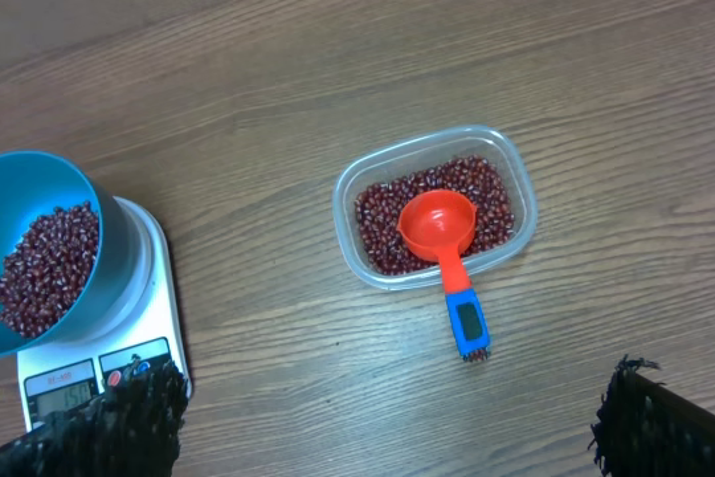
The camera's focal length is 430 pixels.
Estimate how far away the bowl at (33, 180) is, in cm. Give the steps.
Physical size ≈ 15.1 cm
Opposite edges: (58, 157), (58, 339)
Apparent size = 339 − 157 = 182 px
Distance = focal length × physical size ÷ apparent size = 430 × 15.1 ÷ 182 = 35.7 cm
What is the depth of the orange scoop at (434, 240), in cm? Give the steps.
Physical size ≈ 5.7 cm
Opposite edges: (404, 238), (470, 243)
Apparent size = √((470 − 404)² + (243 − 238)²) = 66 px
Distance = focal length × physical size ÷ apparent size = 430 × 5.7 ÷ 66 = 37.1 cm
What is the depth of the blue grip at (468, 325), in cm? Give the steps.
Physical size ≈ 2.3 cm
Opposite edges: (453, 329), (485, 321)
Apparent size = √((485 − 453)² + (329 − 321)²) = 33 px
Distance = focal length × physical size ÷ apparent size = 430 × 2.3 ÷ 33 = 30.0 cm
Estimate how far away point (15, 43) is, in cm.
52.2
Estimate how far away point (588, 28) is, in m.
0.454
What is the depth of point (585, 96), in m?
0.435
